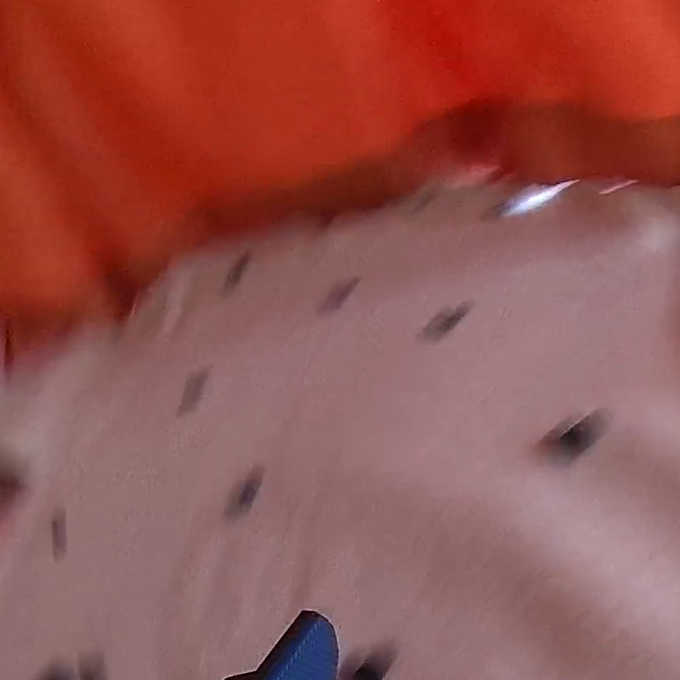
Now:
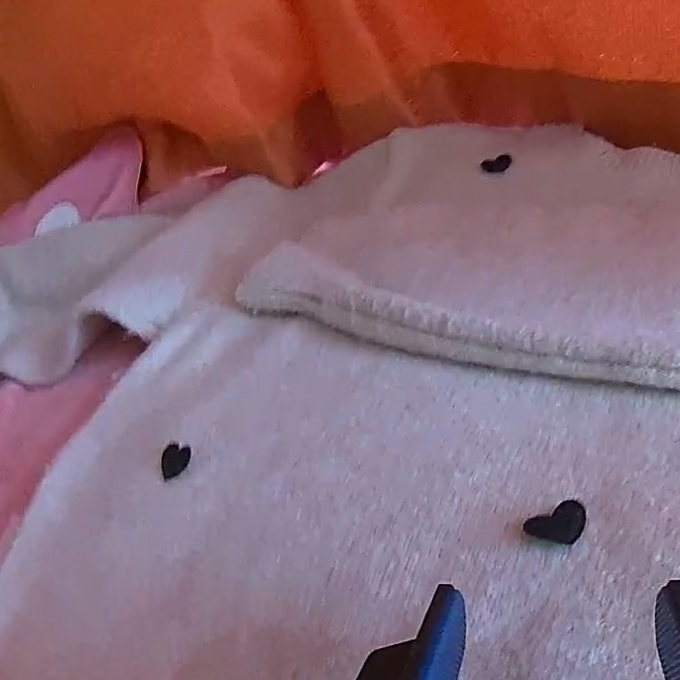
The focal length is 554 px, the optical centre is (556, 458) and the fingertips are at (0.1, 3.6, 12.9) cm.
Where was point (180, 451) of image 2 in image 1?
[60, 532]
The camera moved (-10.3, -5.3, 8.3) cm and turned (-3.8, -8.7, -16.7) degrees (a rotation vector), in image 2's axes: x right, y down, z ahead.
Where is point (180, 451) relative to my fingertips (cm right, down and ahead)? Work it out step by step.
In image 1: (60, 532)
Lens distortion: too large to triangulate
Estimated depth ≈ 18.1 cm
Right of the camera ≈ -14.8 cm
Down from the camera ≈ -0.3 cm
Offset = (right, down, depth) − fingertips = (-14.8, -0.3, 18.1) − (0.1, 3.6, 12.9) = (-14.9, -3.9, 5.2) cm
Would closing now pinch that exact spot? no
